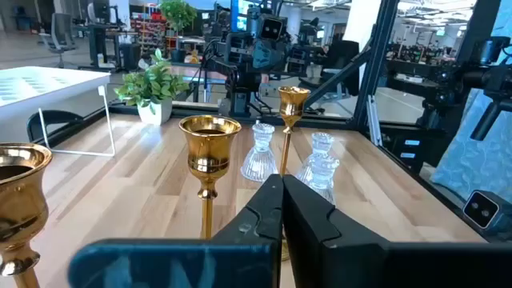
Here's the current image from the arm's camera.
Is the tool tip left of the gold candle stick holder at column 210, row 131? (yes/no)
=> No
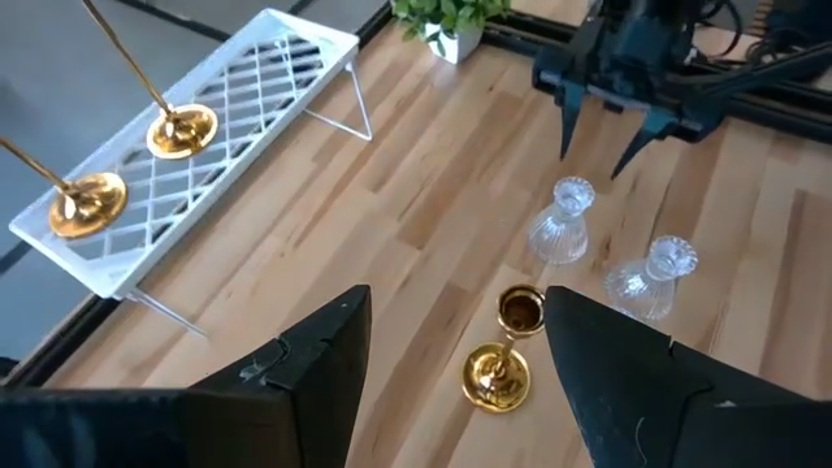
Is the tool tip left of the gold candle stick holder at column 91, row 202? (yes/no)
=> No
